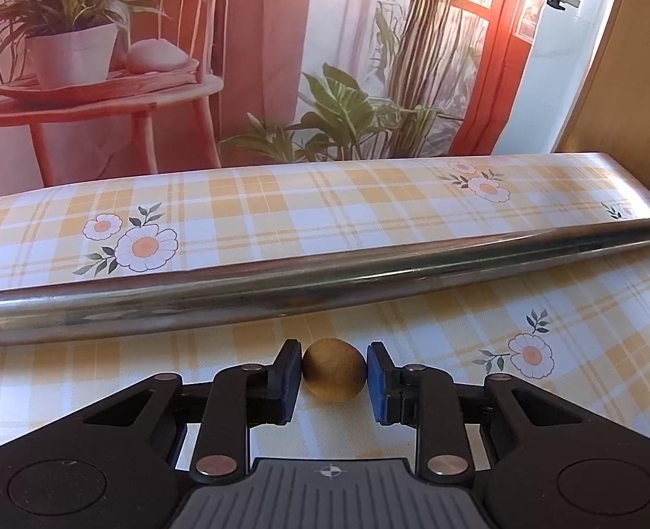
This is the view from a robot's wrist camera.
Q: Find the distance between the spot at column 403, row 444 and the spot at column 449, row 21.
1: 2.2 inches
2: 10.3 inches
3: 22.4 inches
4: 4.7 inches
A: 3
Q: Answer this for the image: the spot at column 403, row 444 closer to the camera than the spot at column 228, row 192?
1: Yes
2: No
A: 1
Q: Camera distance of the spot at column 212, row 60?
1: 40.2 inches
2: 18.7 inches
A: 2
Q: How far does the camera sit from the spot at column 432, row 448?
1: 2.6 inches
2: 1.5 inches
A: 1
